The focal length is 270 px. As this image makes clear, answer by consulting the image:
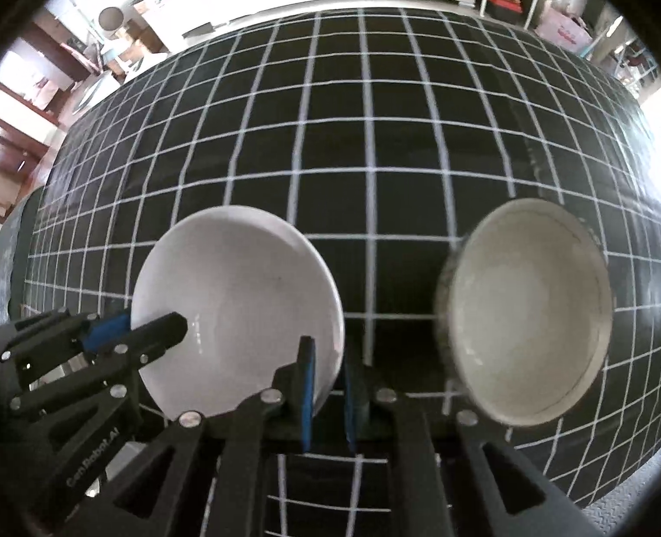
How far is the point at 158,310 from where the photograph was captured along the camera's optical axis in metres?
0.13

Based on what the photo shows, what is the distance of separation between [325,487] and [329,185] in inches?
8.34

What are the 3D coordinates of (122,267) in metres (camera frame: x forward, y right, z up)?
(0.193, -0.196, 0.002)

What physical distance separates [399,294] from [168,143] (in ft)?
0.84

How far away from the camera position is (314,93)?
7.49 inches

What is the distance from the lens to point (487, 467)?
0.04 meters

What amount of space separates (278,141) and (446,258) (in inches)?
5.89

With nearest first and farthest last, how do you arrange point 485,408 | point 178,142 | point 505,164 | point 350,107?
point 485,408 → point 505,164 → point 350,107 → point 178,142

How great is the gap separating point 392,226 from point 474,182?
0.233ft

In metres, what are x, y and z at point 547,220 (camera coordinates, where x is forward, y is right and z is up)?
(0.098, 0.109, 0.025)

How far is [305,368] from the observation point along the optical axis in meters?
0.09

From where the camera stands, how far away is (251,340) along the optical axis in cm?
15.3

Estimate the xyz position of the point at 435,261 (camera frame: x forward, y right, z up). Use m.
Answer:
(0.155, 0.065, 0.005)

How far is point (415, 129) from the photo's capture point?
171mm

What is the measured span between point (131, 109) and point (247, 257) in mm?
340

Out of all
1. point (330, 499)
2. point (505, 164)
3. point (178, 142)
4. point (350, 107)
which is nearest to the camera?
point (330, 499)

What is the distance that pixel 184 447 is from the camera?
5.1 cm

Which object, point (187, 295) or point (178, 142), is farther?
point (178, 142)

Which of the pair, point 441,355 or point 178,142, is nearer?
point 441,355

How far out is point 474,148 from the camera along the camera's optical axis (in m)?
0.16

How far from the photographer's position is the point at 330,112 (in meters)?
0.18

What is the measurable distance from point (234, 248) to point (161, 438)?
104 millimetres

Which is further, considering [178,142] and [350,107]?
[178,142]
